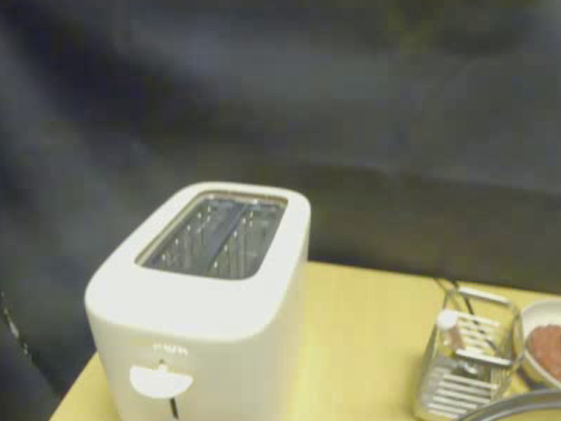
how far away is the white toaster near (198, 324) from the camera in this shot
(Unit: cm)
Approximately 24.1 cm.
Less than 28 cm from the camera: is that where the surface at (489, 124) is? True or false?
false
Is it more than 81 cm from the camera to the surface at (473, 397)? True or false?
false
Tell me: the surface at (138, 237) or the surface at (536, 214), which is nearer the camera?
The surface at (138, 237) is closest.
